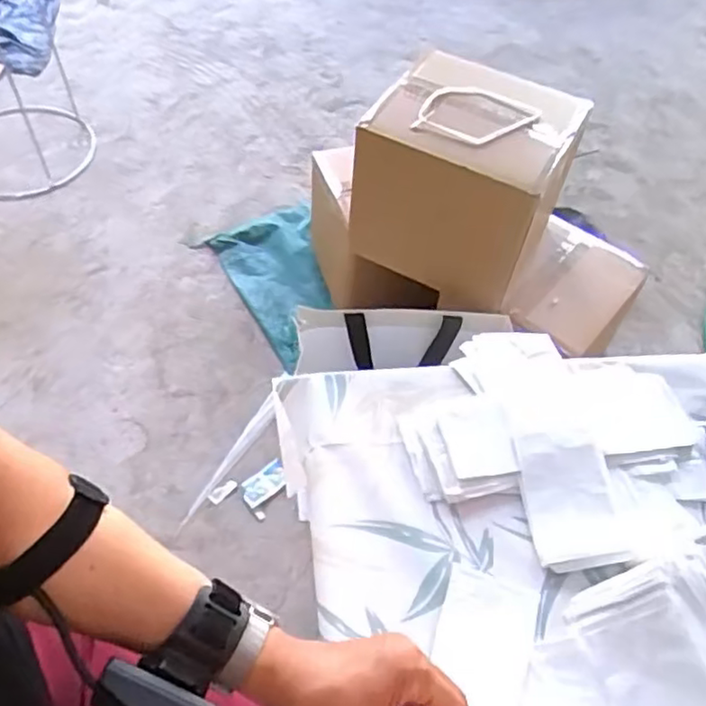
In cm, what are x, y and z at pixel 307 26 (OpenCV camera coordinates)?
(-14.2, -102.2, 202.6)

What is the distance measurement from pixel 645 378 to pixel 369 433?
302 mm

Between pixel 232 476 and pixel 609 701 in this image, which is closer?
pixel 609 701

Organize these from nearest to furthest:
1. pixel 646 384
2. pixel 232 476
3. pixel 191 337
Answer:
pixel 646 384 → pixel 232 476 → pixel 191 337

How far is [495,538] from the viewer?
1.916ft

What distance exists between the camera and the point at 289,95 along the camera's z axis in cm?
183.8

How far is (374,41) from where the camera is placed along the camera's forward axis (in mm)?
1977

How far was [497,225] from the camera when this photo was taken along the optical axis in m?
0.96

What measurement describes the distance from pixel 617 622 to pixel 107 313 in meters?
1.17

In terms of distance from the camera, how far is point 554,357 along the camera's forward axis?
693mm

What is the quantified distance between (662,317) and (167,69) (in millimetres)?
1523

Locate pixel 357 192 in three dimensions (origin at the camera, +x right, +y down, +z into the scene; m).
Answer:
(0.009, -0.269, 1.085)

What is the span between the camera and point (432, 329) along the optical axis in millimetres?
1067

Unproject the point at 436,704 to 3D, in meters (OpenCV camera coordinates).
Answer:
(0.052, 0.218, 0.407)

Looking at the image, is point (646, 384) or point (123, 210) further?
point (123, 210)

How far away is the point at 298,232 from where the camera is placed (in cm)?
150.6

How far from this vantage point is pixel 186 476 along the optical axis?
1.15 meters

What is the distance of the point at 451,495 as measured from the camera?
0.60 m

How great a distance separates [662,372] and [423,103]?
0.52 meters

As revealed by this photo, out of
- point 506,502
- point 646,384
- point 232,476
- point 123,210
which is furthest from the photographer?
point 123,210

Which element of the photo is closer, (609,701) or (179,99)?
(609,701)

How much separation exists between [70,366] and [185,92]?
0.95m

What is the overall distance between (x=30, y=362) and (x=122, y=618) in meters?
1.09
